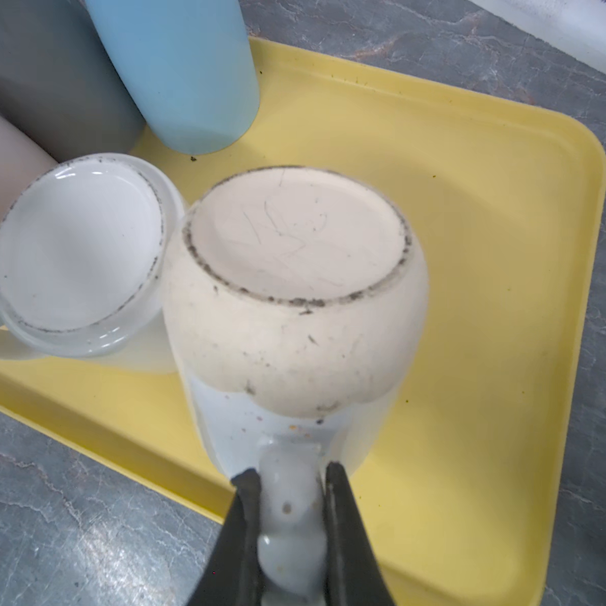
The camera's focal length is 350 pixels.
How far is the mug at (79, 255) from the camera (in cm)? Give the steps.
Real span ~ 7.7 cm
Opposite edges: (70, 357), (89, 155)
Span in the image = sqrt((89 - 70)**2 + (357 - 155)**2) = 203 px
Distance = focal length * real span / span in the image = 350 * 7.7 / 203 = 13.3 cm
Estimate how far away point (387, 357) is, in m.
0.090
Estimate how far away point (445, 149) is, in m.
0.224
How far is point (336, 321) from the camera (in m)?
0.084
